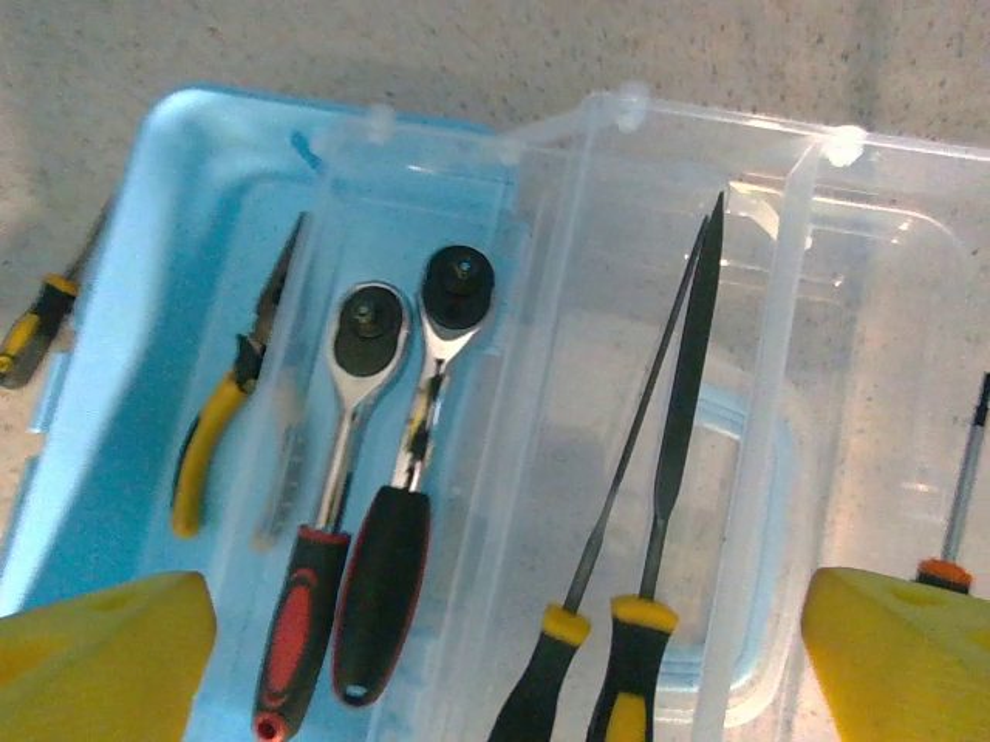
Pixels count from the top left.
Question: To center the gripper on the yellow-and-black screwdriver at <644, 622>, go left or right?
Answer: right

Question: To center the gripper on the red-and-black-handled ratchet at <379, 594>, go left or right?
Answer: left

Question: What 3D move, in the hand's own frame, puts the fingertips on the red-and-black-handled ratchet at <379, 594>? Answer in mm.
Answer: 38 mm left / 70 mm down / 69 mm forward

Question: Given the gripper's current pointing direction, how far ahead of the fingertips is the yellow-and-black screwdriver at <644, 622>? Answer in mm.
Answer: 40 mm

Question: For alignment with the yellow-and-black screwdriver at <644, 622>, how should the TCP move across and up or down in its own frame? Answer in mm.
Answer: 35 mm right / 49 mm down

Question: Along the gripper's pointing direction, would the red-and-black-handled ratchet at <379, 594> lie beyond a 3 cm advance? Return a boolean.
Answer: true

